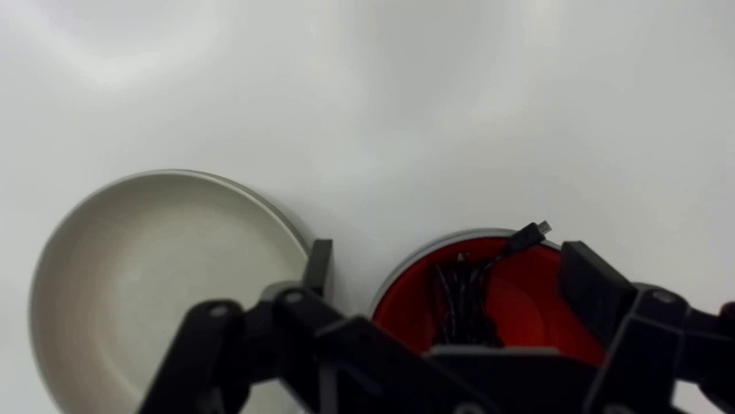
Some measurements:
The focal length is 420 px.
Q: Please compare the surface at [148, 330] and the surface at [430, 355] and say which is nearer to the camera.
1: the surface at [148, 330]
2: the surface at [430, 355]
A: 2: the surface at [430, 355]
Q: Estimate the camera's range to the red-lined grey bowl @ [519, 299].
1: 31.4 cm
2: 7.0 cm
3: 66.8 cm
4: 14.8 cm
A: 1: 31.4 cm
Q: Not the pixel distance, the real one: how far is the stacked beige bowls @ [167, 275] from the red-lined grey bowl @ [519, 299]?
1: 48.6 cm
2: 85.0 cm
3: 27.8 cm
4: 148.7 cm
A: 3: 27.8 cm
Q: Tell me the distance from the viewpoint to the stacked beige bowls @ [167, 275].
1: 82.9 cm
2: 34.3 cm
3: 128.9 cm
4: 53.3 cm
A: 2: 34.3 cm
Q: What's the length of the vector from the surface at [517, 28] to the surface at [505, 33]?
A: 0.9 cm
